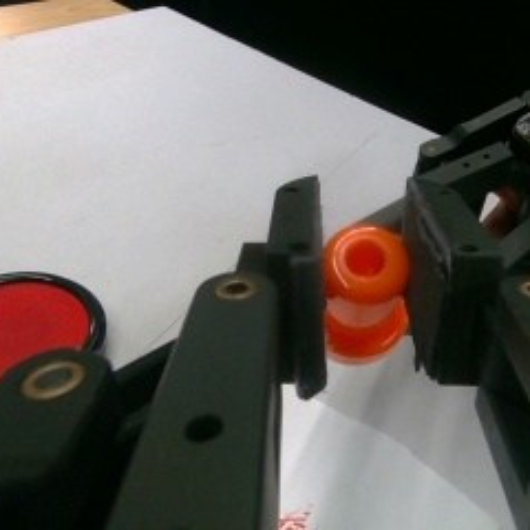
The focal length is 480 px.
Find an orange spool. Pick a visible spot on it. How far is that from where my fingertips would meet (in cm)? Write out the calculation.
Where the fingertips would meet: pixel (350, 244), depth ≈ 10.8 cm
Orange spool: pixel (365, 263), depth ≈ 10.3 cm
Ahead = object depth - fingertip depth = 10.3 - 10.8 = -0.5 cm
Right of the fingertips ≈ 0.3 cm
Down from the fingertips ≈ 0.4 cm
Total distance = √(ahead² + right² + down²) = √((-0.5)² + 0.3² + 0.4²) = 0.7 cm
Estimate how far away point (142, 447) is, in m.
0.047
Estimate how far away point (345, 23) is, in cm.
69.3
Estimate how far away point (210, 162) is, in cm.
35.0
